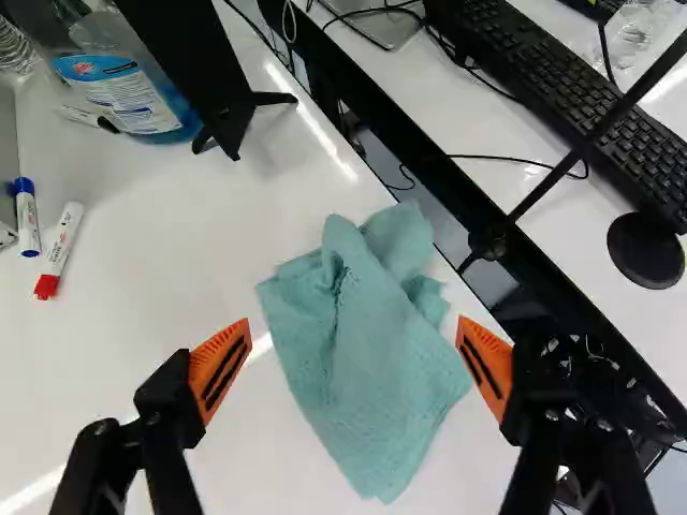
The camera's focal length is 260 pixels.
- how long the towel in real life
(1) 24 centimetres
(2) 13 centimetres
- (1)
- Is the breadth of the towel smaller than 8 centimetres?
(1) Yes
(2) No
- (2)
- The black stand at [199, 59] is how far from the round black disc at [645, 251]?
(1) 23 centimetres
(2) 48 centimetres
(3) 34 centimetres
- (2)
